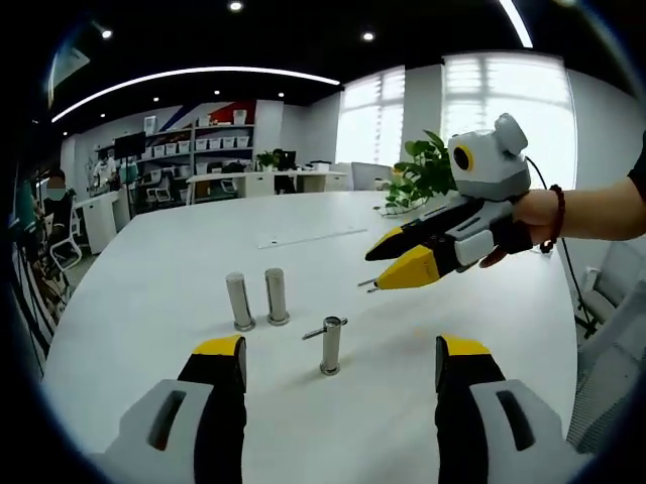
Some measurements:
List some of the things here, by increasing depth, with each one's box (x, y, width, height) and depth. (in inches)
1. silver metal cylinder: [226, 272, 29, 60]; 8.1 in
2. silver metal cylinder: [265, 268, 25, 58]; 8.8 in
3. green potted plant: [385, 130, 71, 85]; 28.0 in
4. gray office chair: [351, 162, 41, 29]; 66.9 in
5. white desk: [187, 170, 160, 35]; 105.1 in
6. green potted plant: [256, 151, 23, 20]; 123.3 in
7. white storage box: [178, 141, 12, 12]; 140.7 in
8. white storage box: [195, 139, 13, 12]; 149.1 in
9. white storage box: [209, 138, 12, 11]; 156.5 in
10. white storage box: [221, 137, 14, 12]; 163.2 in

